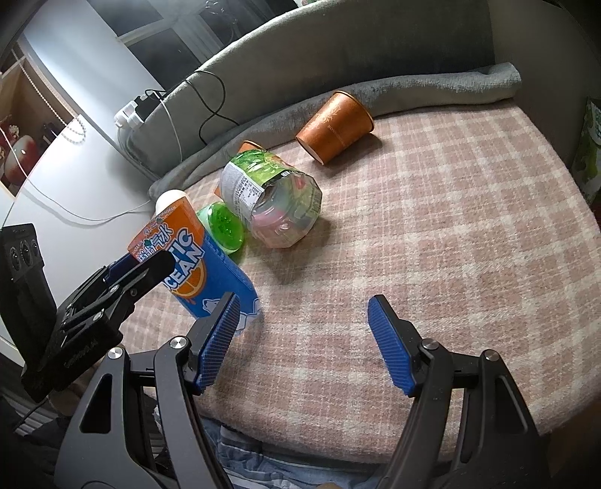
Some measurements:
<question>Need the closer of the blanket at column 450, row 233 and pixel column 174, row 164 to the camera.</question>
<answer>The blanket at column 450, row 233</answer>
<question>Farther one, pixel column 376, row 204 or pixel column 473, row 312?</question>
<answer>Pixel column 376, row 204</answer>
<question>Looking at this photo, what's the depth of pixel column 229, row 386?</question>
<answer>7.4 in</answer>
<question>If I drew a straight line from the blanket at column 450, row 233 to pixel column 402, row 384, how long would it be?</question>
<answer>6.0 in</answer>
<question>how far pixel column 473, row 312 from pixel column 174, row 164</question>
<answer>25.8 in</answer>
